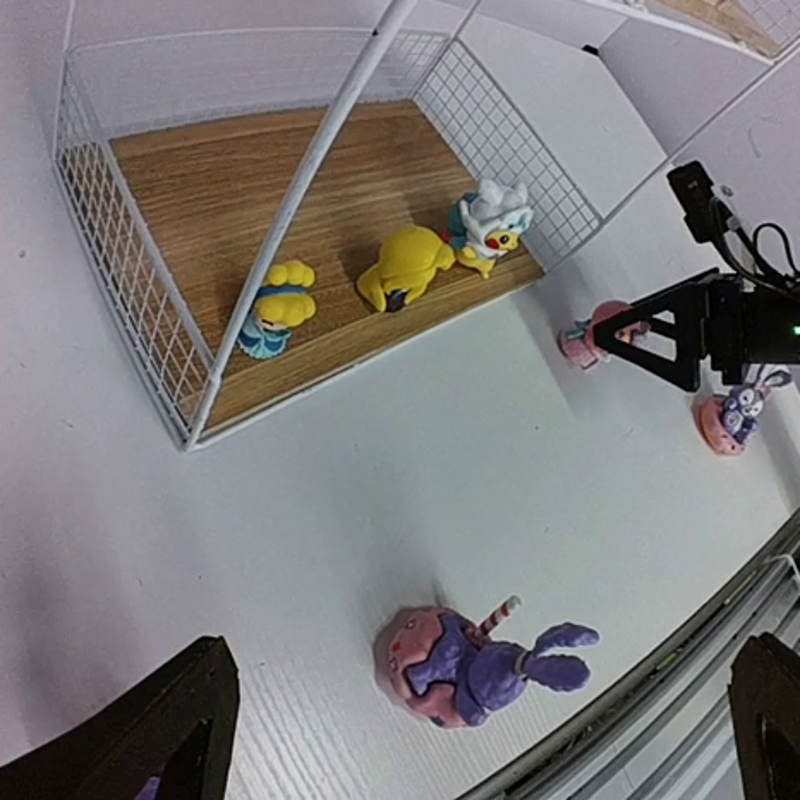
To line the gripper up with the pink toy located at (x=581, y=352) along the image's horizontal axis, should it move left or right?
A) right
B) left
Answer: A
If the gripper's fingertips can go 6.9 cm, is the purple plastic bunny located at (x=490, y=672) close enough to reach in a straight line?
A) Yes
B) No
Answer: B
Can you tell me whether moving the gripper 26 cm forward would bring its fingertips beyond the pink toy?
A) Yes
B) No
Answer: B
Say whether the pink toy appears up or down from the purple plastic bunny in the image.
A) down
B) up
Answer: B
